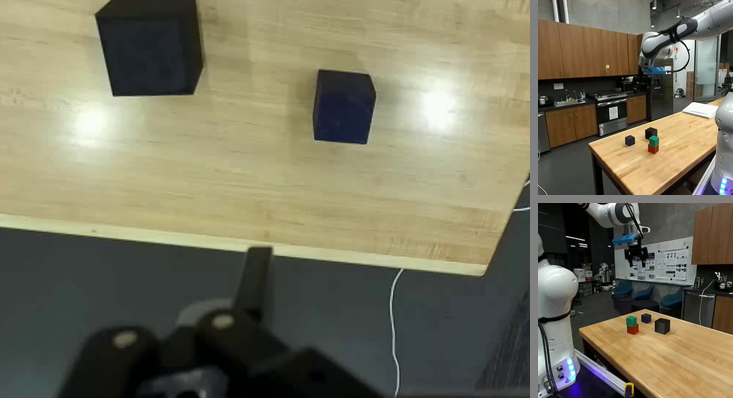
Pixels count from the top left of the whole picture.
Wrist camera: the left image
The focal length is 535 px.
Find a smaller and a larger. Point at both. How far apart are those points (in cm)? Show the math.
Smaller: pixel (345, 107), depth ≈ 46.6 cm
Larger: pixel (153, 47), depth ≈ 41.7 cm
Offset in the image plane ≈ 15.6 cm
Depth offset = 46.6 − 41.7 = 4.9 cm
Total distance = √(offset in the image plane² + depth offset²) = √(15.6² + 4.9²) = 16.4 cm
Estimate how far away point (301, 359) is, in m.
0.094
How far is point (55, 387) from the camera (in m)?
2.128
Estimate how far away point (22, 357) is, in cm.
202.3
